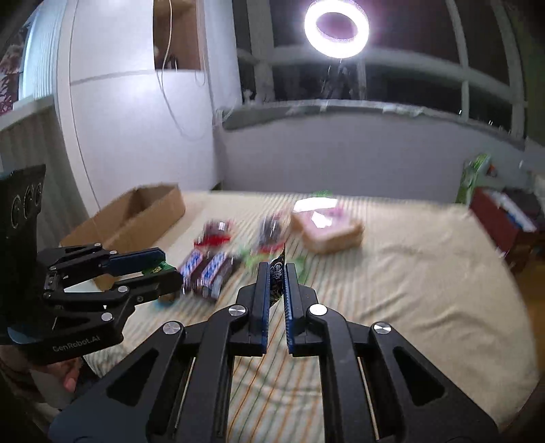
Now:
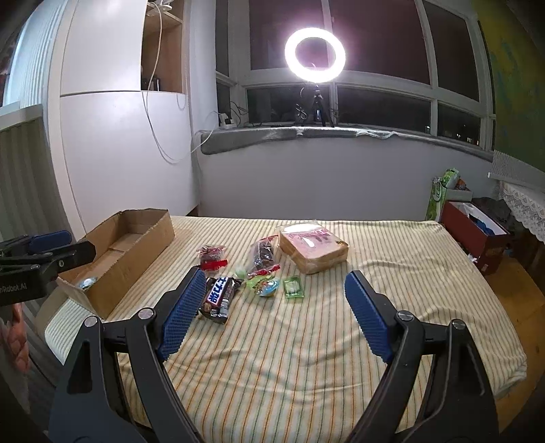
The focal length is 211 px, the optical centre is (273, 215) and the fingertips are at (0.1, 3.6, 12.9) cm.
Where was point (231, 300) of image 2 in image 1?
[227, 279]
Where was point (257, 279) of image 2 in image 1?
[258, 258]
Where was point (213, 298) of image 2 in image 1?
[207, 275]
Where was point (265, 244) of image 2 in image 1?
[271, 221]
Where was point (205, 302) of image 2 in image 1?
[198, 280]
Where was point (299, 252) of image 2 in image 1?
[306, 232]
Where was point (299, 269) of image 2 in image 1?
[306, 250]
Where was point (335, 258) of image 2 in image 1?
[347, 241]
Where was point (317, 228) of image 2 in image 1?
[331, 208]
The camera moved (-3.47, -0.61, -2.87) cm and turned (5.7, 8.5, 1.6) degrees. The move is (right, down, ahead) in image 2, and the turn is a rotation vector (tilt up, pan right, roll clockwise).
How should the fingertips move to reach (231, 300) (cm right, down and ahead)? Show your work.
Same point in image 1: (227, 279)
Lens distortion: small
Without the rotation = (227, 279) rotated by (-5.7, -8.5, -1.6) degrees = (193, 308)
Disparity in x = 193 − 231 = -38 px
Pixels from centre = 193 − 273 = -80 px
Depth = (focal length × move right − pixels from centre × move ahead) ÷ disparity = (211 × (-3.47) − (-80) × (-2.87)) ÷ (-38) = (-732.17 − 229.6) ÷ (-38) = -961.77 ÷ (-38) = 25.3 cm
Right of the camera ≈ -5.4 cm
Down from the camera ≈ 10.9 cm
Offset = (right, down, depth) − fingertips = (-5.4, 10.9, 25.3) − (0.1, 3.6, 12.9) = (-5.5, 7.3, 12.4) cm
Between the fingers? no
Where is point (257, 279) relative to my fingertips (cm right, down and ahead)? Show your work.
Same point in image 1: (258, 258)
Lens distortion: small
Without the rotation = (258, 258) rotated by (-5.7, -8.5, -1.6) degrees = (227, 283)
Disparity in x = 227 − 257 = -30 px
Pixels from centre = 227 − 273 = -46 px
Depth = (focal length × move right − pixels from centre × move ahead) ÷ disparity = (211 × (-3.47) − (-46) × (-2.87)) ÷ (-30) = (-732.17 − 132.02) ÷ (-30) = -864.19 ÷ (-30) = 28.8 cm
Right of the camera ≈ -2.3 cm
Down from the camera ≈ 9.0 cm
Offset = (right, down, depth) − fingertips = (-2.3, 9.0, 28.8) − (0.1, 3.6, 12.9) = (-2.4, 5.4, 15.9) cm
Between the fingers? no
